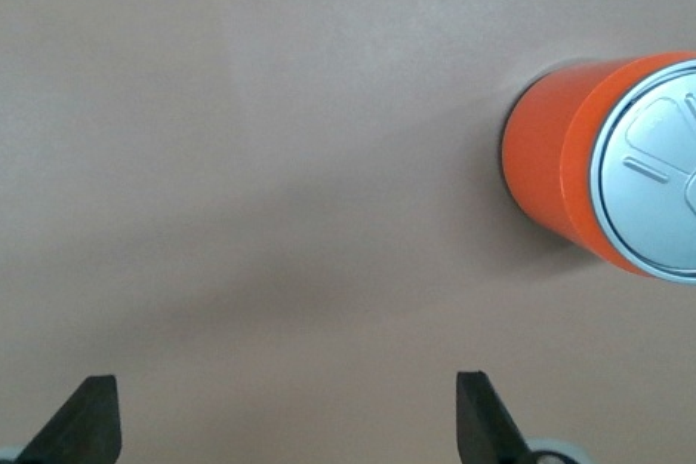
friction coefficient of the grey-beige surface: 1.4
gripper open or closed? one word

Open

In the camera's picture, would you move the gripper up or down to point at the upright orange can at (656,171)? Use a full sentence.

Aiming the end effector at the upright orange can at (656,171) requires, in the camera image, a move up.

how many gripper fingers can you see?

two

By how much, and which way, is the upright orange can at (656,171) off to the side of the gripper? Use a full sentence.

Centering the tool tip on the upright orange can at (656,171) calls for a sideways translation of 25.3 cm right.

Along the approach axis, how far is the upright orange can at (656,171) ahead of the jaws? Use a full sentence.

Ignoring sideways offset, the upright orange can at (656,171) is ahead of the fingertips along the tool axis by 25.3 cm.

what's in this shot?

A wrist-camera view of a plain grey-beige surface with an orange can with a silver lid at the right edge and two dark gripper fingers at the bottom.

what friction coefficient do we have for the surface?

1.4

